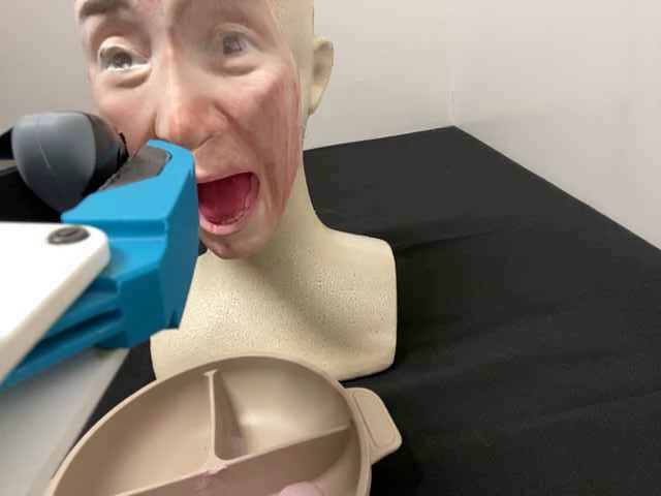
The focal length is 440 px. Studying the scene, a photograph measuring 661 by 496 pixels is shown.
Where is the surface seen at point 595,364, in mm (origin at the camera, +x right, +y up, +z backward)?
(185, -88, -322)

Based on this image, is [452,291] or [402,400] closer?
[402,400]

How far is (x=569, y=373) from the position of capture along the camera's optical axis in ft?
1.046

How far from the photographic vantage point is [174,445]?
297 millimetres

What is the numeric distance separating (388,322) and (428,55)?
0.712 metres

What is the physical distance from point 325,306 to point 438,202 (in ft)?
1.053

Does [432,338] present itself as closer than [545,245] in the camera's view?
Yes

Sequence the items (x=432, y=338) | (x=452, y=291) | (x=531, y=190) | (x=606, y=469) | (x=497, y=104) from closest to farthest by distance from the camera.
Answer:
(x=606, y=469) < (x=432, y=338) < (x=452, y=291) < (x=531, y=190) < (x=497, y=104)

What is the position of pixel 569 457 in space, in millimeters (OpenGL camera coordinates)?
(137, -127, -266)

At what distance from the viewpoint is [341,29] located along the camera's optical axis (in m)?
0.879

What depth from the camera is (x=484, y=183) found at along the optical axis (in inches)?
25.21

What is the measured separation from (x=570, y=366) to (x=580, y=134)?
31.2 cm

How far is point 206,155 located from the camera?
22.8 cm

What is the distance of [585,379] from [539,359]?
0.104 ft

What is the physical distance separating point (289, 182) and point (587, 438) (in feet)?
0.790

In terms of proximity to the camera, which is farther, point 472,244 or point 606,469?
point 472,244

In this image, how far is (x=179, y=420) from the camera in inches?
12.01

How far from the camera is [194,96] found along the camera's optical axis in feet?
0.714

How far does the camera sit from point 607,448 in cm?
26.7

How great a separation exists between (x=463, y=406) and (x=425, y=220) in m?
0.296

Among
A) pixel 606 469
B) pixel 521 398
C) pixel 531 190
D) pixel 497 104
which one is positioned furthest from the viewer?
pixel 497 104

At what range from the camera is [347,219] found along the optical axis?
0.611 m

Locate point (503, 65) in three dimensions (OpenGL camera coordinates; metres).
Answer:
(0.255, 0.270, -0.688)
